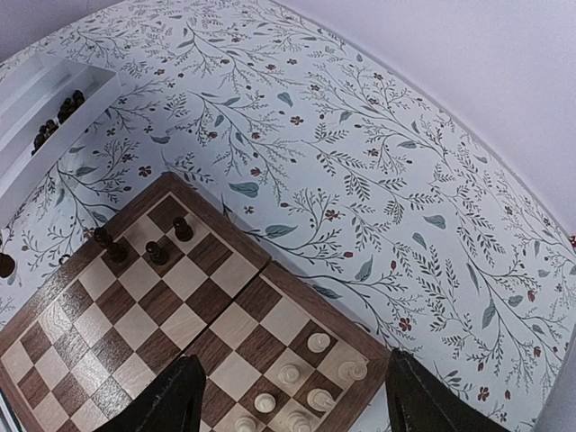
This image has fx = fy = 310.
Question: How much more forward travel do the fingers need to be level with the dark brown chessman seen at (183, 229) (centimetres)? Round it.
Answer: Around 16 centimetres to go.

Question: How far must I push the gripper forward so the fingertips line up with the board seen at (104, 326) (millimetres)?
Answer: Close to 94 millimetres.

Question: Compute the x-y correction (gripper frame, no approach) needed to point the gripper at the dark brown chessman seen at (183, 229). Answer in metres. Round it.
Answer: The gripper should go 0.09 metres left and 0.03 metres down.

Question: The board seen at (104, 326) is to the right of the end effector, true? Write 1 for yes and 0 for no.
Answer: 0

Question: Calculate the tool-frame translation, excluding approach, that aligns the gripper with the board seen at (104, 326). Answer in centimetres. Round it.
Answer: In the gripper's own frame, pointing the fingers straight at the board seen at (104, 326) calls for a shift of 16 centimetres left and 9 centimetres down.

